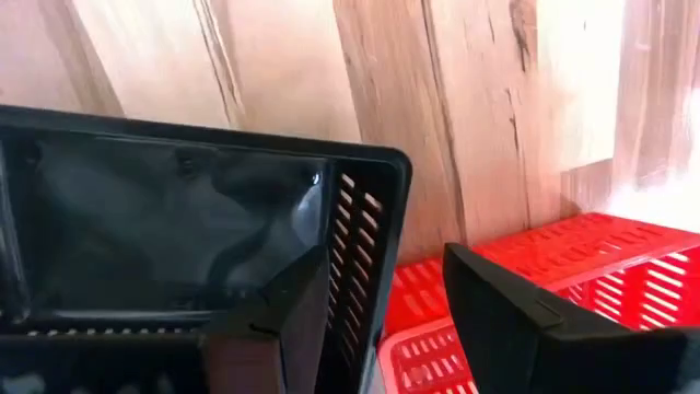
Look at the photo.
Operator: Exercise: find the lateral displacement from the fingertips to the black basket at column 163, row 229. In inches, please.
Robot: left 3.7 in
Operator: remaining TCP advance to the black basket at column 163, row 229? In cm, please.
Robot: 4.4 cm
